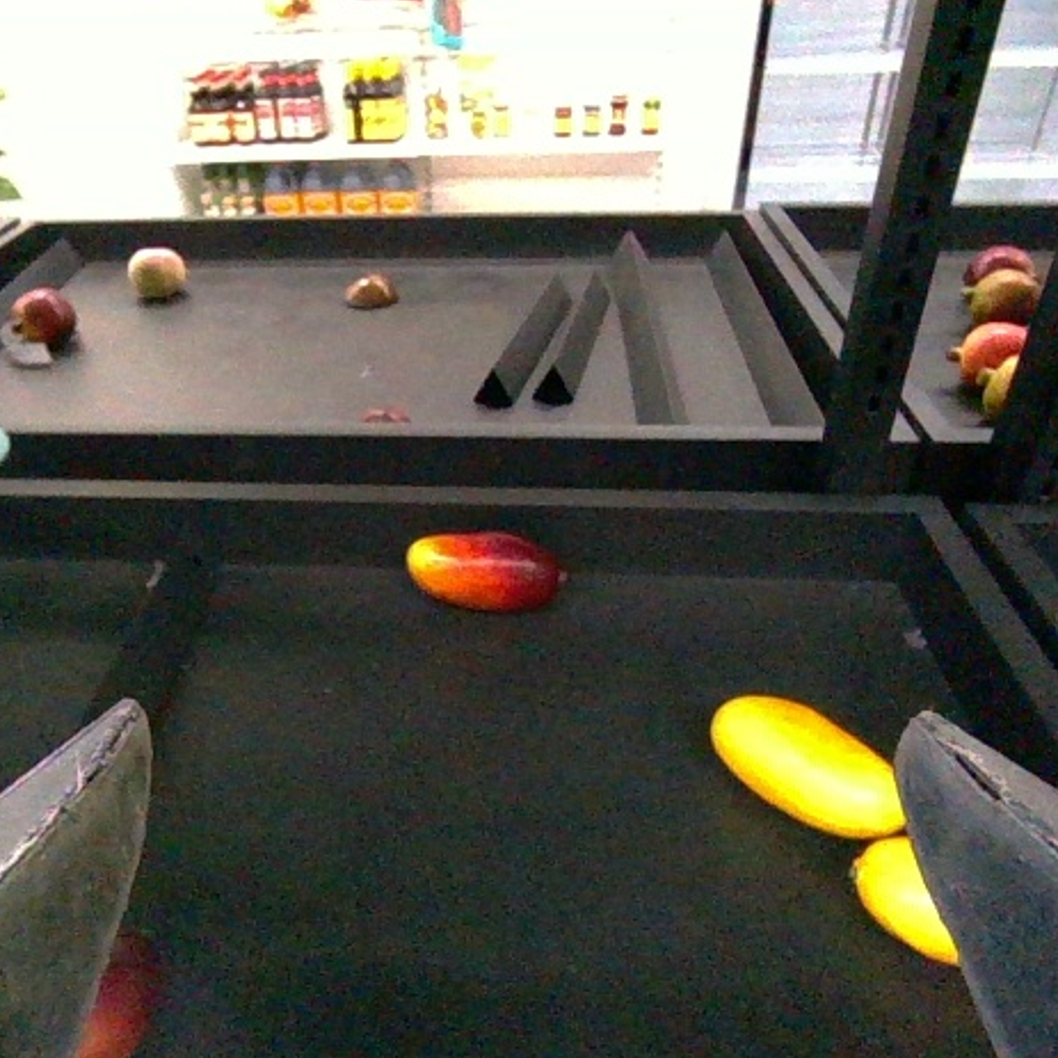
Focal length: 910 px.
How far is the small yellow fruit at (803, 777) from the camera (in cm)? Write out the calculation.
Actual span ≈ 6.3 cm
Edge pixels: (783, 809), (837, 727)
Span in the image = √((837 - 783)² + (809 - 727)²) = 98 px
Depth = focal length · actual span / span in the image = 910 · 6.3 / 98 = 58.5 cm
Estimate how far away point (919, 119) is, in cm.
62.0
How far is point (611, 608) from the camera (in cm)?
77.4
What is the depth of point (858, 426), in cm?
74.9
